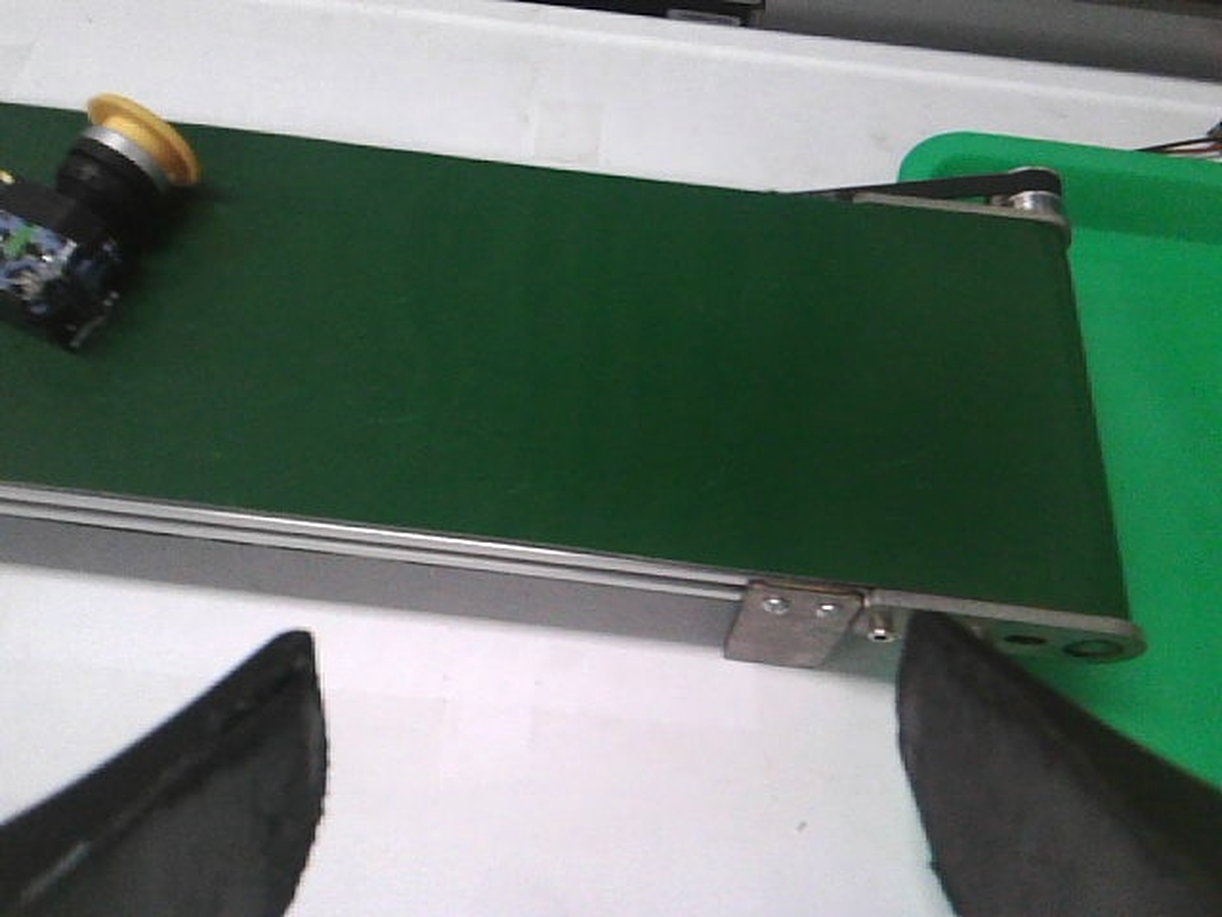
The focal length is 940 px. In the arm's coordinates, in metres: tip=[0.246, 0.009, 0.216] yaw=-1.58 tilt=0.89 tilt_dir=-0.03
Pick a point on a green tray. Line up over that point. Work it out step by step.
Green tray: pixel (1142, 211)
Spot straight below the gripper: (614, 879)
Error right in the image: about 0.234 m
Error up in the image: about 0.262 m
Image right, in the arm's axes = (cos(yaw), sin(yaw)) = (cos(-1.58), sin(-1.58)) = (-0.009, -1.000)
Image up, in the arm's axes = (-sin(yaw), cos(yaw)) = (1.000, -0.009)
Move = error right * image right + error up * image up = 0.234 * (-0.009, -1.000) + 0.262 * (1.000, -0.009) = (0.260, -0.236) m
Target = tip + move = (0.246, 0.009) + (0.260, -0.236) = (0.506, -0.227) m
Length of the move = sqrt(0.260^2 + (-0.236)^2) = 0.351 m
Lined up already (within 0.02 m)? 0.351 >= 0.02, so no
